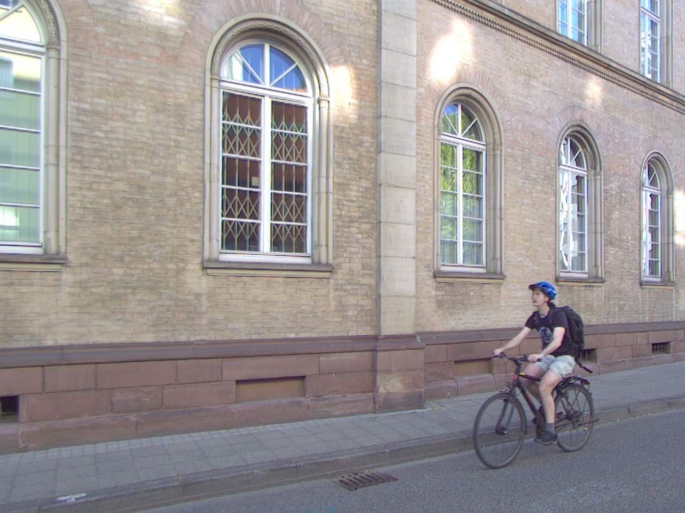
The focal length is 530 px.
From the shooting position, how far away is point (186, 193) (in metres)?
6.01

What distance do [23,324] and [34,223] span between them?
39.2 inches

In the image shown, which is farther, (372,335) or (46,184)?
(372,335)

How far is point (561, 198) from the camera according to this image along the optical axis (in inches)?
399

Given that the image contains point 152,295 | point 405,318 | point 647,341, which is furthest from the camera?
point 647,341

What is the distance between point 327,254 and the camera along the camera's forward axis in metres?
6.67

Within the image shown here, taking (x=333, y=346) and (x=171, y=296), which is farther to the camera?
(x=333, y=346)

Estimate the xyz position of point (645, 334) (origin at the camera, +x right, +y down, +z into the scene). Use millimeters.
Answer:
(6550, 1606, 11009)

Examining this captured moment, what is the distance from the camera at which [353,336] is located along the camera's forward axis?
6.75m

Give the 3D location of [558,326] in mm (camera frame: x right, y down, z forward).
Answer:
(2360, 732, 5649)

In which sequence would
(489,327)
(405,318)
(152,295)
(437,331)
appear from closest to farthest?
(152,295) < (405,318) < (437,331) < (489,327)

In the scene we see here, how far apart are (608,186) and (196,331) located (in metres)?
8.64

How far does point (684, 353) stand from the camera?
11892mm

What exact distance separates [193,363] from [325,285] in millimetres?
1776

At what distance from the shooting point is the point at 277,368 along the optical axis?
20.6 ft

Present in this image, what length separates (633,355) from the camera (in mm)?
10641

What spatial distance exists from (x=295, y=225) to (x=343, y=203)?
68 cm

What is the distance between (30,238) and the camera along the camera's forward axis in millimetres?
5675

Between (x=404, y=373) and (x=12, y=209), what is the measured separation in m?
4.82

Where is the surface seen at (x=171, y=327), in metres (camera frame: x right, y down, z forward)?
(-1.85, 0.75, 5.93)

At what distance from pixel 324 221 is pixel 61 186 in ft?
9.24

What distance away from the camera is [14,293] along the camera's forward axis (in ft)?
17.5

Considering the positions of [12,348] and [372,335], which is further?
[372,335]
